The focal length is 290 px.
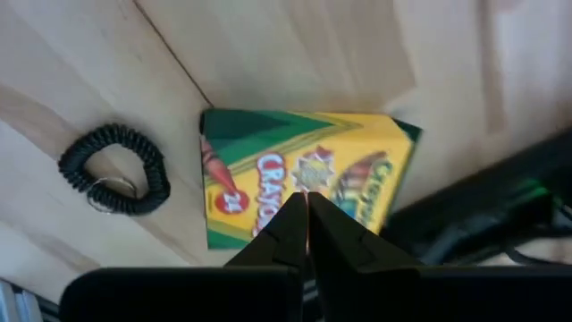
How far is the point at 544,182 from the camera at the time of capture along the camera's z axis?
181 millimetres

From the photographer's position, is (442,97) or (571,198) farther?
(571,198)

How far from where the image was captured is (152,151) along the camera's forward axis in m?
0.146

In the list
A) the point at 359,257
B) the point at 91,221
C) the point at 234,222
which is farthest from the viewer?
the point at 91,221

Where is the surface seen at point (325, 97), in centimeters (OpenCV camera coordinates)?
(2.1, -3.2, 15.1)

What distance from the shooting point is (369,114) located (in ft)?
0.520

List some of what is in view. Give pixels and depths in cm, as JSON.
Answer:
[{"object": "coil", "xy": [117, 170], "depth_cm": 15.9}, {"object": "box", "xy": [267, 170], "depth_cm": 13.8}]

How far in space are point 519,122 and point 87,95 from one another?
9.41 inches

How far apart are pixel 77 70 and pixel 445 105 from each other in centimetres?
18.6

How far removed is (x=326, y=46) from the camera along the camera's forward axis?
13.6 centimetres

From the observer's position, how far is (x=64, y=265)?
19.4cm

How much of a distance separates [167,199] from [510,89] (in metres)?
0.207

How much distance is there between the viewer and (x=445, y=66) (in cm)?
15.0

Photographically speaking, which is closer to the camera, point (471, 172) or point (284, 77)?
point (284, 77)

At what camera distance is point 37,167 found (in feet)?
0.500

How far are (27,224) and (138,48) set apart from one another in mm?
132

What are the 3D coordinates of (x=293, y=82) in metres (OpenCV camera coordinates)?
(0.005, -0.038, 0.144)

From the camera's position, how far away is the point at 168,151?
0.157 metres
